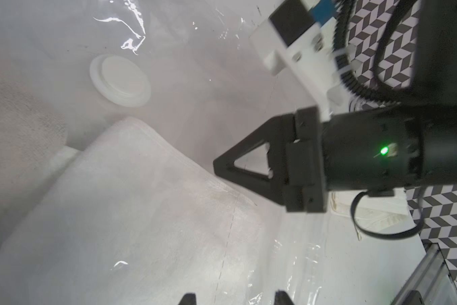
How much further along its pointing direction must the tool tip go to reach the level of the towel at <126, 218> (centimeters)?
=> 8.3 cm
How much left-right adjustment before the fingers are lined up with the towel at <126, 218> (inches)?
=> left by 2.9 in
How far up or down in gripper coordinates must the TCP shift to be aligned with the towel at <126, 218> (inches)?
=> down by 1.4 in
